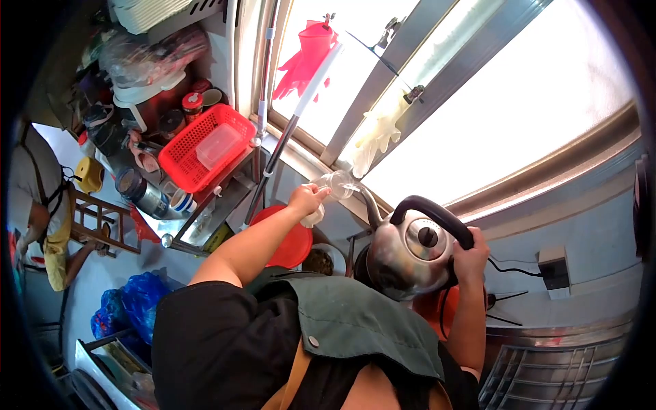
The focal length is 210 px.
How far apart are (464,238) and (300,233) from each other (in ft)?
2.845

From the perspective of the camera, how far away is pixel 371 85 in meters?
0.389

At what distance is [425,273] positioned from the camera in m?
0.457

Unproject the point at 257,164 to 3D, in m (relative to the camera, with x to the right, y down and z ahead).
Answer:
(-0.270, -0.162, 0.738)

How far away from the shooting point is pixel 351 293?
0.830 feet

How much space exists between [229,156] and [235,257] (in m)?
0.338

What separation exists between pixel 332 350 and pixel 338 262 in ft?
3.685

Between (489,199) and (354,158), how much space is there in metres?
0.375

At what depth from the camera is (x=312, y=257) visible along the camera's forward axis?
123.5cm

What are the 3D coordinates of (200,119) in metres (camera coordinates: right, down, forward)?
(-0.388, -0.265, 0.496)

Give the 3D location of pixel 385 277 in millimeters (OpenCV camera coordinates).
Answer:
(125, 156, 449)

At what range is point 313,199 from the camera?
18.98 inches

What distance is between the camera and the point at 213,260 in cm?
29.8

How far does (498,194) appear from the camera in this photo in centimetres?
39.7

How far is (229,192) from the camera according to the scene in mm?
827

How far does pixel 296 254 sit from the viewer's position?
1.023m
